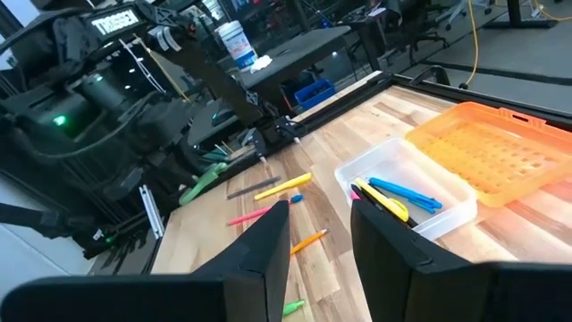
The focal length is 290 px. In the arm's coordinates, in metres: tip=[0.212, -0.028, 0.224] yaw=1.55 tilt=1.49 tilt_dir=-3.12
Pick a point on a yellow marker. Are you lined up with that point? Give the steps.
Yellow marker: pixel (396, 207)
Where the gripper would land if it went straight down: below the image
Error right in the image ≈ 0.037 m
Error up in the image ≈ 0.240 m
Image right, in the arm's axes = (cos(yaw), sin(yaw)) = (cos(1.55), sin(1.55)) = (0.021, 1.000)
Image up, in the arm's axes = (-sin(yaw), cos(yaw)) = (-1.000, 0.021)
Move = error right × image right + error up × image up = 0.037 × (0.021, 1.000) + 0.240 × (-1.000, 0.021) = (-0.239, 0.042) m
Goal = tip + move = (0.212, -0.028) + (-0.239, 0.042) = (-0.027, 0.014) m
Length of the move = √((-0.239)² + 0.042²) = 0.243 m
Lined up (within 0.02 m)? 0.243 ≥ 0.02, so no
